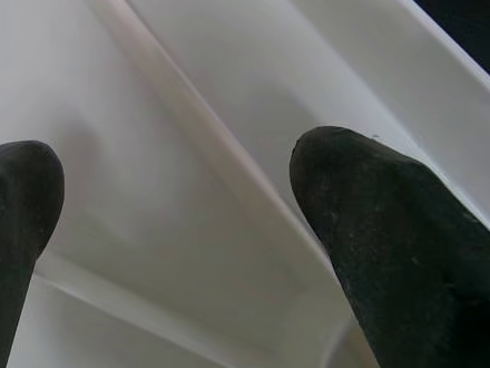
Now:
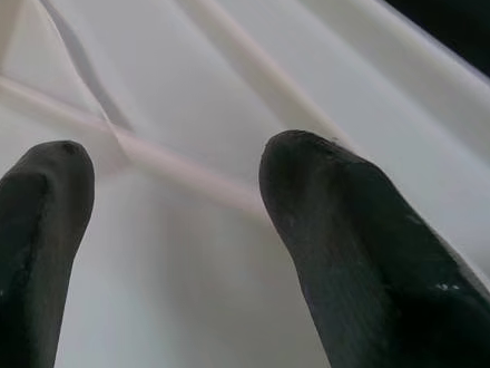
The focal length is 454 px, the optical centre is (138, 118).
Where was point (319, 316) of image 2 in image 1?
on the gripper
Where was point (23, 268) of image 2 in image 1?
on the gripper
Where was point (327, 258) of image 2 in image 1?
on the gripper
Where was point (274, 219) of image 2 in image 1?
on the gripper
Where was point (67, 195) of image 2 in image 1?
on the gripper
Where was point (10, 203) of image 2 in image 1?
on the gripper
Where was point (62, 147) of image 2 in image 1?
on the gripper
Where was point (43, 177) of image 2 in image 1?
on the gripper
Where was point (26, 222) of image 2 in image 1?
on the gripper
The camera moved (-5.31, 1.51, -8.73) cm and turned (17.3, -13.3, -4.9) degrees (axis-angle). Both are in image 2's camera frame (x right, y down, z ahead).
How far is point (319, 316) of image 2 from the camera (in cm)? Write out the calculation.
In image 1: it moves with the camera, so can't triangulate
Estimated depth ≈ 7.6 cm
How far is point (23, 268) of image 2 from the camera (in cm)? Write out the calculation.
In image 1: it moves with the camera, so can't triangulate
Estimated depth ≈ 5.8 cm
